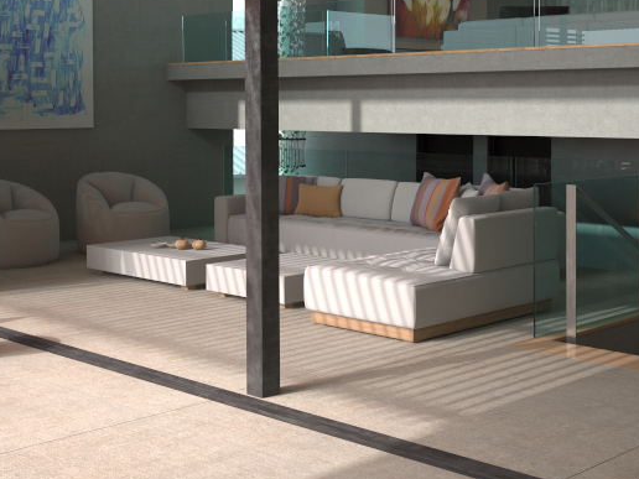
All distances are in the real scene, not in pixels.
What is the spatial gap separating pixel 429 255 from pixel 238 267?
4.92 feet

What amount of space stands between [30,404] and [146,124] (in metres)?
7.35

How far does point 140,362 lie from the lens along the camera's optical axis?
6502 millimetres

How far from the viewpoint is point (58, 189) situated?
12.0 meters

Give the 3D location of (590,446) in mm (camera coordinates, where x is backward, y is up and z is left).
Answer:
(-4837, -896, -1180)

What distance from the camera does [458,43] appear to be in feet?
32.6

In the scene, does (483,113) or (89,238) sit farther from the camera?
(89,238)

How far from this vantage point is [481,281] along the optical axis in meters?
7.23

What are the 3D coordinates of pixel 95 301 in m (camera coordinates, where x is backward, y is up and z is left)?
(-8.46, -0.46, 1.69)

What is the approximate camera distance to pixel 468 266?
7.21m

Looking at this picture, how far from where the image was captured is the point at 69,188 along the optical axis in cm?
1211

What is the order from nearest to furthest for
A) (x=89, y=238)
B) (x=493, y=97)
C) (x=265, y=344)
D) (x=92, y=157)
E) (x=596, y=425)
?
(x=596, y=425)
(x=265, y=344)
(x=493, y=97)
(x=89, y=238)
(x=92, y=157)

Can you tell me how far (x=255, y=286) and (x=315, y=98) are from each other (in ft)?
20.0

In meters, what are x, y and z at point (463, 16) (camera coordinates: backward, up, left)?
(-9.86, 2.04, -1.32)

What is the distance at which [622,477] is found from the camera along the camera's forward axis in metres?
4.44

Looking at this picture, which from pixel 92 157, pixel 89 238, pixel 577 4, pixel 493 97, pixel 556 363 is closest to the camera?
pixel 556 363

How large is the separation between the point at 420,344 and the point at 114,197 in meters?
5.30

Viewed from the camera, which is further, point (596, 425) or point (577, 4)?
point (577, 4)

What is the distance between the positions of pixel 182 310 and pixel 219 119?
4.97 m

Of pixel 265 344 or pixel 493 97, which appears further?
pixel 493 97

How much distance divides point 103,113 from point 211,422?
7.57 m

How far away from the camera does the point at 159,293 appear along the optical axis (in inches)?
345

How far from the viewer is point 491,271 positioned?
732 centimetres
